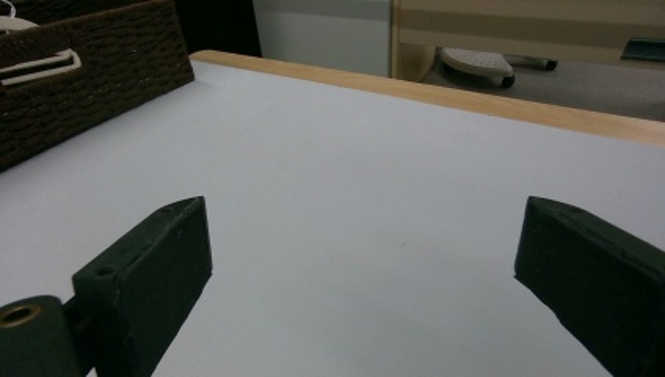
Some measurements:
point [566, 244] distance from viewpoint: 8 centimeters
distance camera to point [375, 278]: 23 centimeters
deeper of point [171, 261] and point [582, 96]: point [582, 96]
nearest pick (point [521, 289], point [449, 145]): point [521, 289]
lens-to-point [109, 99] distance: 44 centimeters
